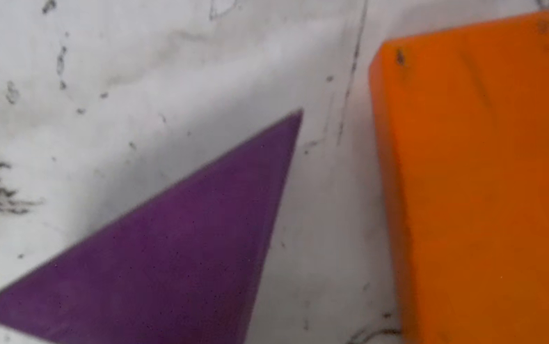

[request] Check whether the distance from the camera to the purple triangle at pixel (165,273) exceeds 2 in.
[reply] yes
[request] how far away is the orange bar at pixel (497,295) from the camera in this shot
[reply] 3.1 in
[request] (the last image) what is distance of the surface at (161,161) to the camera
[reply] 3.7 in
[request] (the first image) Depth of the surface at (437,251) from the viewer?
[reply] 3.1 in
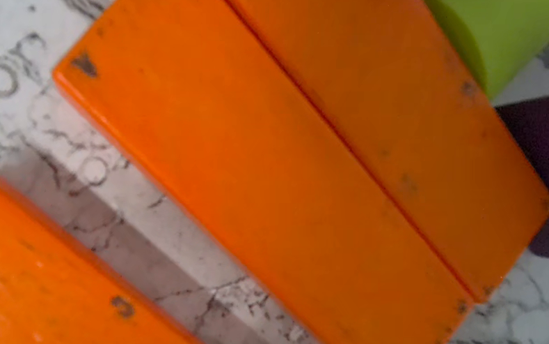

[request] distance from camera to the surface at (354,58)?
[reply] 3.6 in
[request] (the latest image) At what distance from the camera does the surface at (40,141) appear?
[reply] 3.3 in
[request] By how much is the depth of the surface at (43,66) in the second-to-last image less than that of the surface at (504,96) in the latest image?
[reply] 1.0 in
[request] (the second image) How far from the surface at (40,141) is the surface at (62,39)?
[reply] 0.7 in
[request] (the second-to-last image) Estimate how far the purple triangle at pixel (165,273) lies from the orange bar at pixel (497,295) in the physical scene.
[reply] 2.2 in
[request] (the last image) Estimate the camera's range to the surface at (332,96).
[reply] 3.5 in
